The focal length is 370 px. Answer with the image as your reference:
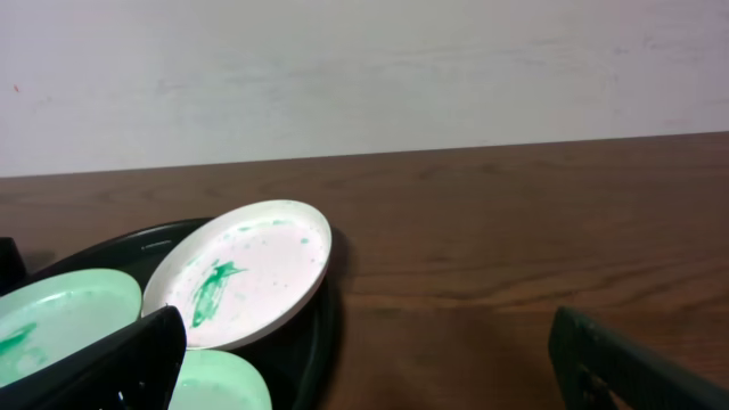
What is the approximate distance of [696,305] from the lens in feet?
0.932

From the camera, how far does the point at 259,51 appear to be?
540mm

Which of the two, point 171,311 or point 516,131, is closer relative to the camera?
point 171,311

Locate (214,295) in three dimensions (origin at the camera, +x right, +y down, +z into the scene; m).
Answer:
(-0.135, 0.085, 0.340)

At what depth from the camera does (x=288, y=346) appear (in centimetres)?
29.4

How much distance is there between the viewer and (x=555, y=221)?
0.401m

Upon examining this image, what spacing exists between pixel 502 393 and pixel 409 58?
44.4 cm

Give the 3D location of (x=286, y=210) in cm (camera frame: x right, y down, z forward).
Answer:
(-8.1, 0.7, 40.0)

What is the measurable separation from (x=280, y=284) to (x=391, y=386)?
132 millimetres

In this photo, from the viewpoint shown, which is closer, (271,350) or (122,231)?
(271,350)

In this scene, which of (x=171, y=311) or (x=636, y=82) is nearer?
(x=171, y=311)

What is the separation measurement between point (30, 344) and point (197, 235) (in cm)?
16.3

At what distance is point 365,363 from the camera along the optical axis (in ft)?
0.914

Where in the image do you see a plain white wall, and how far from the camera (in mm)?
(341, 68), 548 mm

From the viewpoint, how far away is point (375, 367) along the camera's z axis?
10.81 inches

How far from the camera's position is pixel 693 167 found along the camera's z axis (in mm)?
459

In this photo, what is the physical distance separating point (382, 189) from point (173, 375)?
17.07 inches

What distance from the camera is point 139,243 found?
43.1cm
